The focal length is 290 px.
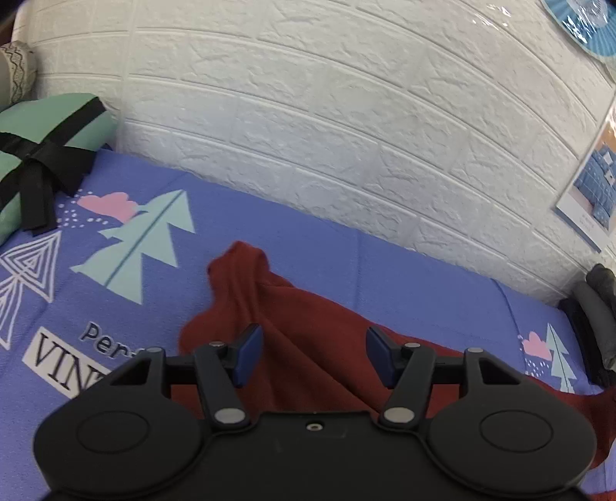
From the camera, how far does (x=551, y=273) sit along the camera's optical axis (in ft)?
1.41

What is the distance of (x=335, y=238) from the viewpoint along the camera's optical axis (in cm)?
34.3

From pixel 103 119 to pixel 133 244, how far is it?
0.21 meters

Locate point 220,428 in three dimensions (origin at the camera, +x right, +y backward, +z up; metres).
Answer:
(-0.021, -0.055, -0.037)

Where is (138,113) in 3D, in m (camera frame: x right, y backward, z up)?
(-0.269, -0.334, 0.232)

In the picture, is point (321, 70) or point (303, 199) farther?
point (303, 199)

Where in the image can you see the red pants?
[303, 347]

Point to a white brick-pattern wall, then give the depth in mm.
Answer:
[308, 115], 329 mm

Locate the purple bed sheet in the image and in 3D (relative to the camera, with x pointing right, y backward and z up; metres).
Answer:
[346, 262], at (0.035, -0.319, 0.003)

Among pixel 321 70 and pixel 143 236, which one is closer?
pixel 143 236

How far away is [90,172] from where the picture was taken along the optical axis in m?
0.28

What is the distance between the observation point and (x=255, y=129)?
0.35 m

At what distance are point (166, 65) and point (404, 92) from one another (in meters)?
0.32

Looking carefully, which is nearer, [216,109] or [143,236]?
[143,236]

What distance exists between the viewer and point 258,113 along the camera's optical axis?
1.089 feet

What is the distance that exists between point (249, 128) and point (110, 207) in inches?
8.03

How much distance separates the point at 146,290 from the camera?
212mm

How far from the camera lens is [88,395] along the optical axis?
5.4 cm

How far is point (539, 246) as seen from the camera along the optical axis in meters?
0.40

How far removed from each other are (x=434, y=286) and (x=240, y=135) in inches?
12.71

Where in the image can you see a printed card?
[593, 185]
